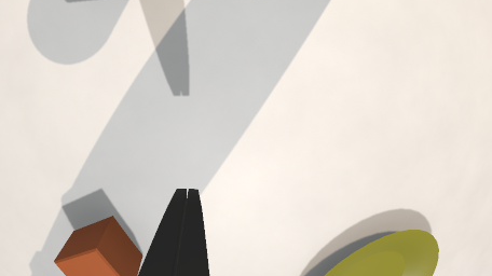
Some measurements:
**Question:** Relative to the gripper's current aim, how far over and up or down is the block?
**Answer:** 2.6 inches to the left; 2.7 inches down

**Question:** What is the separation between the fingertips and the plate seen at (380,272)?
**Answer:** Approx. 10.0 inches

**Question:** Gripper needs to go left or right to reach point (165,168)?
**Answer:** Left

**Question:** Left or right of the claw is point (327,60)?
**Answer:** Right

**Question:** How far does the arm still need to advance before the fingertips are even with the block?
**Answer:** Approx. 0.9 inches

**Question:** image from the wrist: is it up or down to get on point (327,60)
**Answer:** Up

